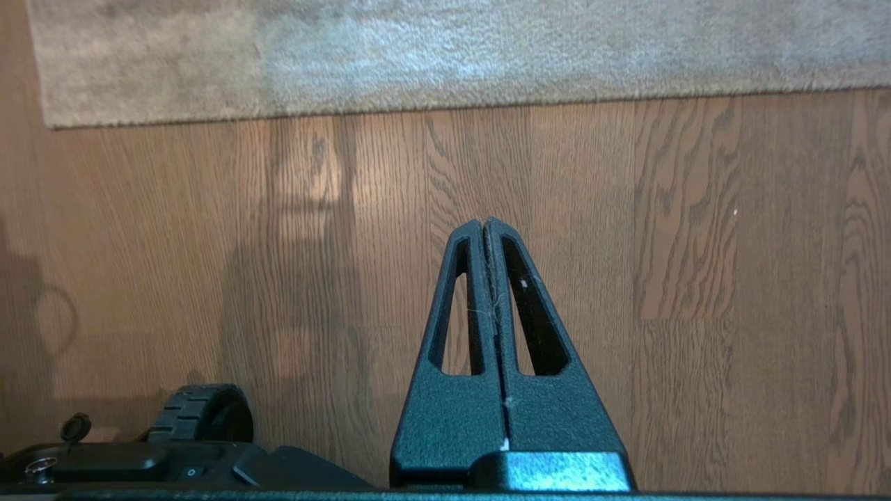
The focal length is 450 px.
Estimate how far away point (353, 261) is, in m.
0.575
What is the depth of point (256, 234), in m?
0.578
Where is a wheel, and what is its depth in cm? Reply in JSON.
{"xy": [205, 415], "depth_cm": 50.4}
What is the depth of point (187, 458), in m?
0.416
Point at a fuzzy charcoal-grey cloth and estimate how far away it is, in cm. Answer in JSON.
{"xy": [147, 61], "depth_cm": 54.6}
